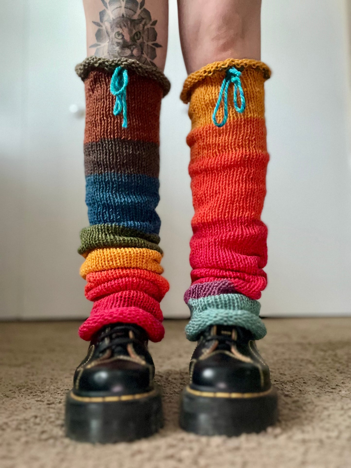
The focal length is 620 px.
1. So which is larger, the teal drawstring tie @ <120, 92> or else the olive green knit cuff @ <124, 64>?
The olive green knit cuff
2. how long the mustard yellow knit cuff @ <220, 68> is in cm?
12.5 cm
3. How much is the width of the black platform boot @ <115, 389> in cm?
10.6 cm
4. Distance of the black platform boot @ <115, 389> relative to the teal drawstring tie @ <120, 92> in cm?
41.2 cm
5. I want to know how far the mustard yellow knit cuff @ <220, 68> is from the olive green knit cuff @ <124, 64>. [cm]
13.9 cm
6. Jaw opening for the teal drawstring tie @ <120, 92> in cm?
2.1 cm
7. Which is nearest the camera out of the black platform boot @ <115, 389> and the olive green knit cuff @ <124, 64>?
The black platform boot
